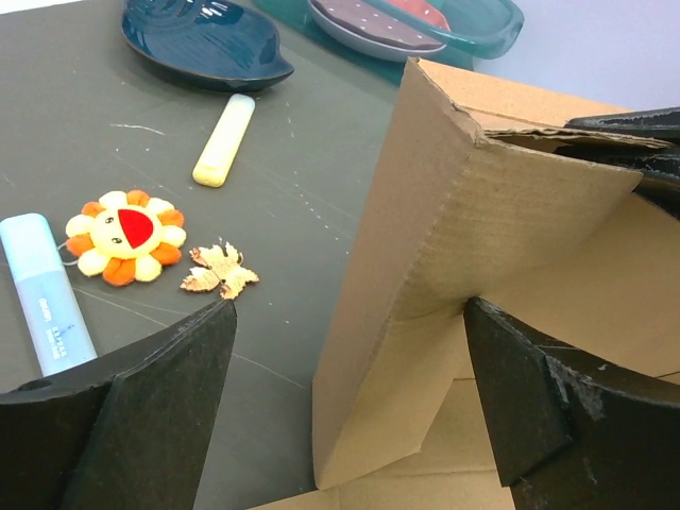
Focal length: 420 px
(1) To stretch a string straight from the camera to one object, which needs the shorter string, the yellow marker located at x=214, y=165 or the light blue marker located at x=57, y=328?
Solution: the light blue marker
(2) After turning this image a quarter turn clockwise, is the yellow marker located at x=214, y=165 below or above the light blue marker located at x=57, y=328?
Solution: below
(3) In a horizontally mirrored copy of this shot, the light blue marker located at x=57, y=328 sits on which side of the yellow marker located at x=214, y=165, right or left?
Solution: right
